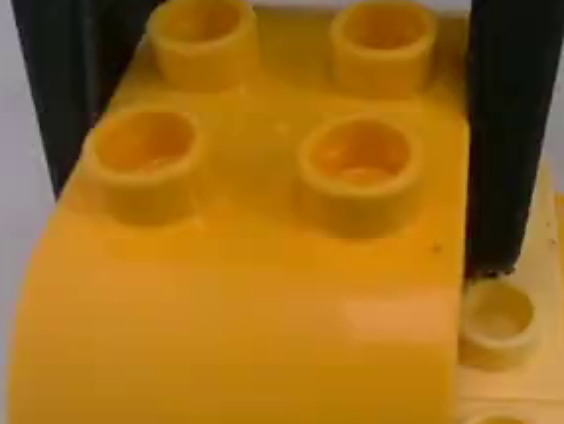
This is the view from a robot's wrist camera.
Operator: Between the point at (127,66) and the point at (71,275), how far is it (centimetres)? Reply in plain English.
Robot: The distance separating the point at (71,275) and the point at (127,66) is roughly 2.6cm.
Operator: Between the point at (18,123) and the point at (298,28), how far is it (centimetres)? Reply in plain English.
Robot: The distance separating the point at (298,28) and the point at (18,123) is roughly 11.0cm.
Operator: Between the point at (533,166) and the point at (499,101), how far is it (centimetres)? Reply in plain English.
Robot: The distance separating the point at (499,101) and the point at (533,166) is roughly 0.7cm.
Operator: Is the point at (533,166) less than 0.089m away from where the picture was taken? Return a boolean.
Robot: true
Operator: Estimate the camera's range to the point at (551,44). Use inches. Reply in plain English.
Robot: The distance from the camera to the point at (551,44) is 2.4in.
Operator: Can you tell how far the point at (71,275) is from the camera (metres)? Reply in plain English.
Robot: In camera coordinates, the point at (71,275) has a depth of 0.058m.
